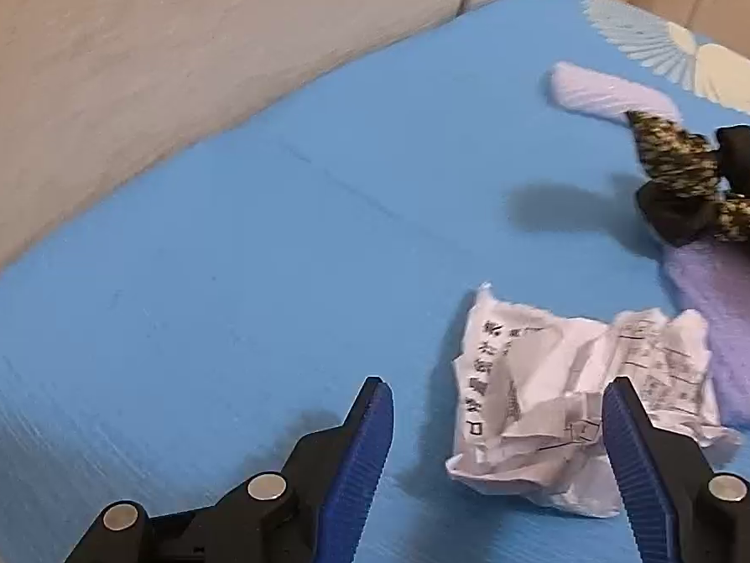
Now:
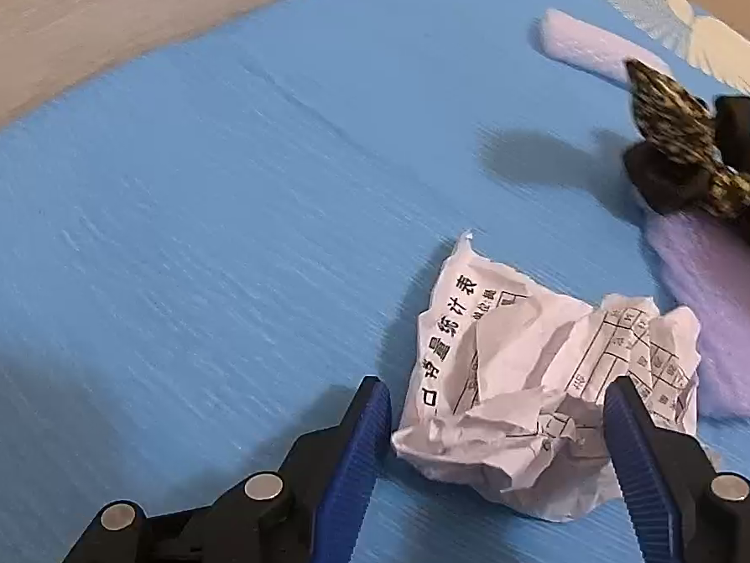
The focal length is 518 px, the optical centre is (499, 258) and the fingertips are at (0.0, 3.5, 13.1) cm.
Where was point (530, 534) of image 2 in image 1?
[569, 536]
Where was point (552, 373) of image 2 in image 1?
[580, 388]
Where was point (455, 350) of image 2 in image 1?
[492, 385]
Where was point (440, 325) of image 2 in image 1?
[476, 367]
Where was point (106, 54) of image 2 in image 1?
[156, 149]
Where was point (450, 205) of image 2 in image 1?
[479, 260]
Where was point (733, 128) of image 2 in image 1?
[734, 158]
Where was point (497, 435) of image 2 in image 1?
[533, 448]
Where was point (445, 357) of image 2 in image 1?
[485, 393]
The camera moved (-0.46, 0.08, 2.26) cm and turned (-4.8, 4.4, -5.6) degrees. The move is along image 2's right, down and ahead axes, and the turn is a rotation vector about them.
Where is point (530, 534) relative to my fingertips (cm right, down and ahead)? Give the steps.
Match in image 1: (569, 536)
Lens distortion: too large to triangulate
Estimated depth ~ 11.5 cm
Right of the camera ~ 0.8 cm
Down from the camera ~ 6.8 cm
From the fingertips = (right, down, depth) - fingertips = (0.8, 6.8, 11.5) - (0.0, 3.5, 13.1) = (0.8, 3.3, -1.6) cm
Between the fingers? no
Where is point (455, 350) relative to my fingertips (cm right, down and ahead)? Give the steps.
Match in image 1: (492, 385)
Lens distortion: too large to triangulate
Estimated depth ~ 13.2 cm
Right of the camera = (x - centre x) * depth / focal length = (455 - 499) * 13.2 / 518 = -1.1 cm
Down from the camera = (y - centre y) * depth / focal length = (350 - 258) * 13.2 / 518 = 2.3 cm
From the fingertips = (right, down, depth) - fingertips = (-1.1, 2.3, 13.2) - (0.0, 3.5, 13.1) = (-1.1, -1.2, 0.1) cm
Between the fingers? maybe
